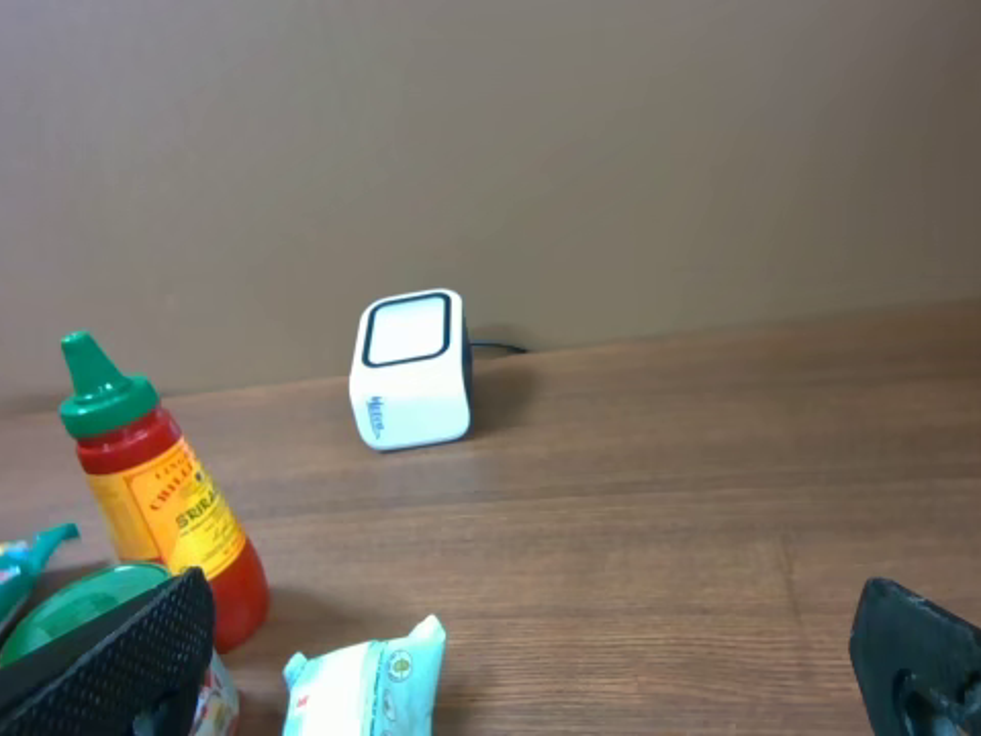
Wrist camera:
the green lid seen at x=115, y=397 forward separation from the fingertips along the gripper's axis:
19.6 centimeters
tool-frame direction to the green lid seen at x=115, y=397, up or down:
Down
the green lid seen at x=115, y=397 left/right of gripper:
Left
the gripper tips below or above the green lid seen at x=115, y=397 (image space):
Below
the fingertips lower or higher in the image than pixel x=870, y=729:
Higher
